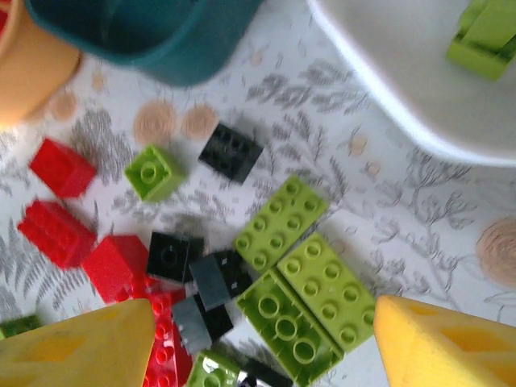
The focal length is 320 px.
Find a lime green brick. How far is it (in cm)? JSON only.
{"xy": [339, 301], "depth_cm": 17.8}
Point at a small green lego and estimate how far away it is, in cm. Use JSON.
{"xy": [155, 175], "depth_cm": 22.5}
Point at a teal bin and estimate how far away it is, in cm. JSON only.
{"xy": [178, 40], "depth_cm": 17.7}
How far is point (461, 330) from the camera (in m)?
0.071
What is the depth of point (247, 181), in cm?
22.6
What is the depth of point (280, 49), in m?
0.229
